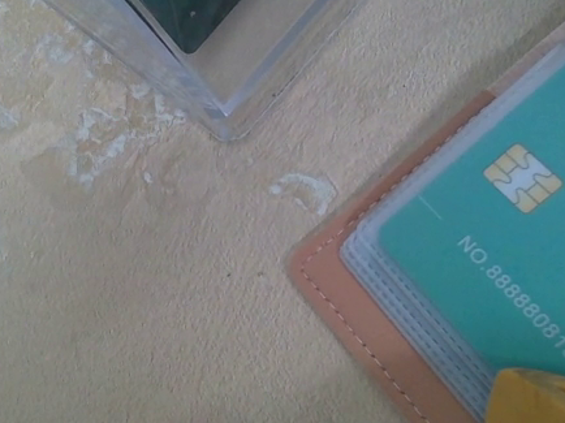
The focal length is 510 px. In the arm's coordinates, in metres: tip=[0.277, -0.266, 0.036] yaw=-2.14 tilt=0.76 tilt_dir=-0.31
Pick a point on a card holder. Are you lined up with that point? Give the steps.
Card holder: pixel (376, 346)
Where the gripper would land if lowered vertically: (252, 389)
Offset right in the image ≈ 0.027 m
Offset up in the image ≈ 0.009 m
Image right, in the arm's axes = (cos(yaw), sin(yaw)) = (cos(-2.14), sin(-2.14)) = (-0.539, -0.842)
Image up, in the arm's axes = (-sin(yaw), cos(yaw)) = (0.842, -0.539)
Move = offset right * image right + offset up * image up = 0.027 * (-0.539, -0.842) + 0.009 * (0.842, -0.539) = (-0.007, -0.028) m
Target = tip + move = (0.277, -0.266) + (-0.007, -0.028) = (0.270, -0.294) m
Length of the move = sqrt((-0.007)^2 + (-0.028)^2) = 0.029 m
Lined up (within 0.02 m)? 0.029 >= 0.02, so no
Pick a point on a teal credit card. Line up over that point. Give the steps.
Teal credit card: pixel (525, 260)
Where the gripper would land if lowered vertically: (252, 389)
Offset right in the image ≈ 0.054 m
Offset up in the image ≈ 0.024 m
Image right, in the arm's axes = (cos(yaw), sin(yaw)) = (cos(-2.14), sin(-2.14)) = (-0.539, -0.842)
Image up, in the arm's axes = (-sin(yaw), cos(yaw)) = (0.842, -0.539)
Move = offset right * image right + offset up * image up = 0.054 * (-0.539, -0.842) + 0.024 * (0.842, -0.539) = (-0.009, -0.058) m
Target = tip + move = (0.277, -0.266) + (-0.009, -0.058) = (0.268, -0.324) m
Length of the move = sqrt((-0.009)^2 + (-0.058)^2) = 0.059 m
Lined up before moving (within 0.02 m)? 0.059 >= 0.02, so no
